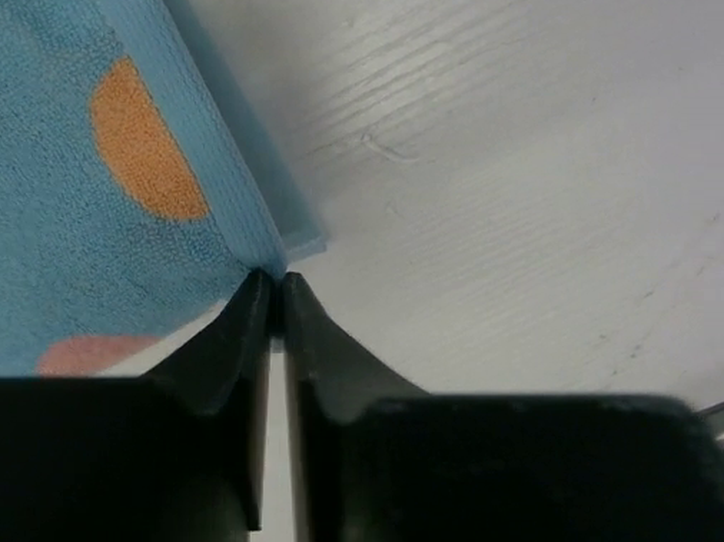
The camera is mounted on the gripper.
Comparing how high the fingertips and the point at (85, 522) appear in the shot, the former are higher.
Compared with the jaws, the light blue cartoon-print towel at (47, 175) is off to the left.
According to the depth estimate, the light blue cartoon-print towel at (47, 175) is 16.4 centimetres from the camera.
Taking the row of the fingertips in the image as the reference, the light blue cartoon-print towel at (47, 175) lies above it.
